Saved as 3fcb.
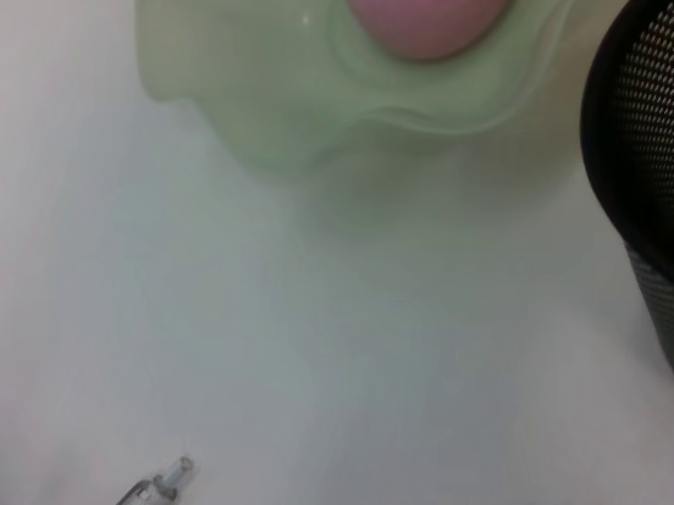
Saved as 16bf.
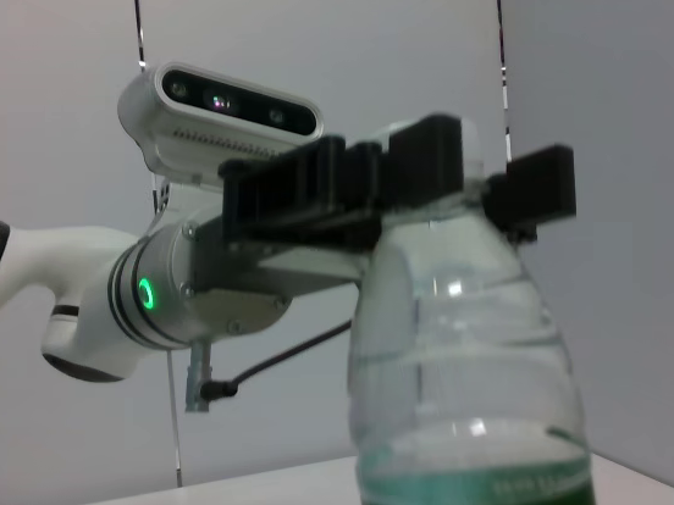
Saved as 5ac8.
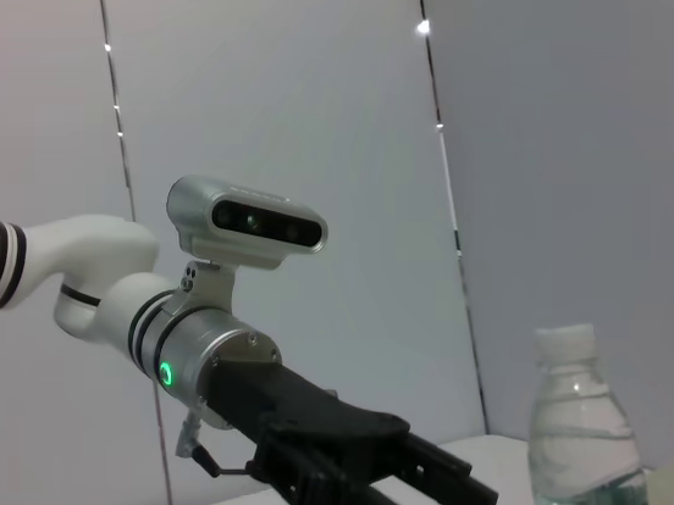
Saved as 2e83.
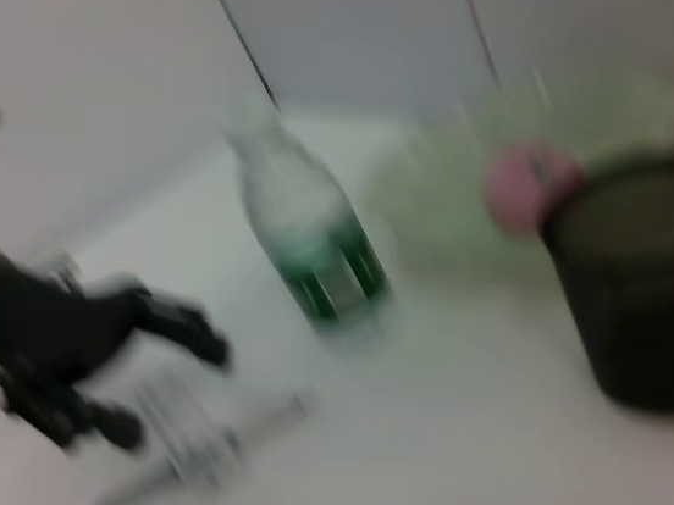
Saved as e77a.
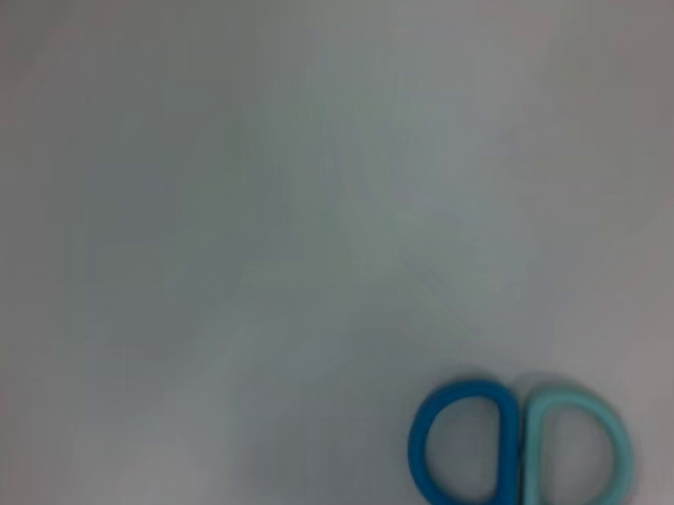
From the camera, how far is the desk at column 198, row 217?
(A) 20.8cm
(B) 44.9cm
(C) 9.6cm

A

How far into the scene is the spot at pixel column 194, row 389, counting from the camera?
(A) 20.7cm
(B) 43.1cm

A

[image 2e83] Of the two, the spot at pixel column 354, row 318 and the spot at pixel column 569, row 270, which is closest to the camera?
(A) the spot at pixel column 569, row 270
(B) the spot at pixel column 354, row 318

A

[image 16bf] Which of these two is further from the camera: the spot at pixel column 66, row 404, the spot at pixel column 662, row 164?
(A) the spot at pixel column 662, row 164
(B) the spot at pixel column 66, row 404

B

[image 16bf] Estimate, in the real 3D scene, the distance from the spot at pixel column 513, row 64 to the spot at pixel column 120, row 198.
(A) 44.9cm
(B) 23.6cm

A

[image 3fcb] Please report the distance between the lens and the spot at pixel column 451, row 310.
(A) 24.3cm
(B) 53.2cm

A

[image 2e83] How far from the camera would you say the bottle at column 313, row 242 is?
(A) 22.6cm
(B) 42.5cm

B

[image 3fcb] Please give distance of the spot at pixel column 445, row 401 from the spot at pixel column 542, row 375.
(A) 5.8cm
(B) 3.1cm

B

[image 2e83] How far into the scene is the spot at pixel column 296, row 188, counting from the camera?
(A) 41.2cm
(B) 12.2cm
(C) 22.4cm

A

